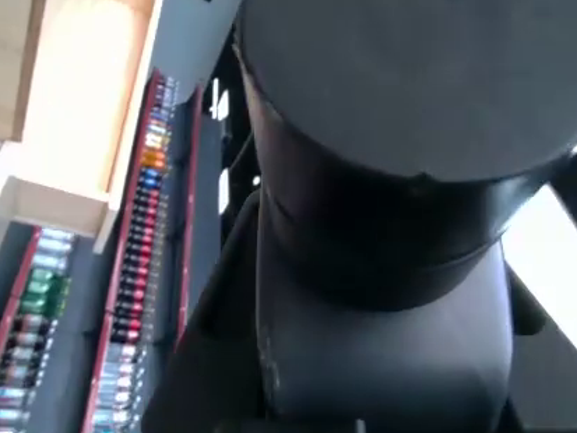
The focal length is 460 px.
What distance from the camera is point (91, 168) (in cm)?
104.8

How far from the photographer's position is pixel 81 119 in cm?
114.7

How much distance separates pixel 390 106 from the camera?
0.145 ft

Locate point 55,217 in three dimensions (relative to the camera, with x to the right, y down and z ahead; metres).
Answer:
(-0.470, 0.001, 0.931)

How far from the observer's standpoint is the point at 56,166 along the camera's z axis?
100.9 cm

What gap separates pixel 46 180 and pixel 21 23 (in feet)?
1.02

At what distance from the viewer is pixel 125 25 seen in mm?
1402

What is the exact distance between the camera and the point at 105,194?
0.94 meters

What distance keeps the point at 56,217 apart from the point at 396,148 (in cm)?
101.0

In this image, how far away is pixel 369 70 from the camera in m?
0.04

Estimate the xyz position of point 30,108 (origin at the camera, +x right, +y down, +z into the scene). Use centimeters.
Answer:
(-43.1, -18.1, 77.4)

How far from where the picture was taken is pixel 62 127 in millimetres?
1095

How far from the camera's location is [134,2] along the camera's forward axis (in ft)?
4.67

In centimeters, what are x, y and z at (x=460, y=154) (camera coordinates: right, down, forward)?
(1.7, -0.6, 4.3)

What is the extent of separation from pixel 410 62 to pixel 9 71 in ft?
2.71
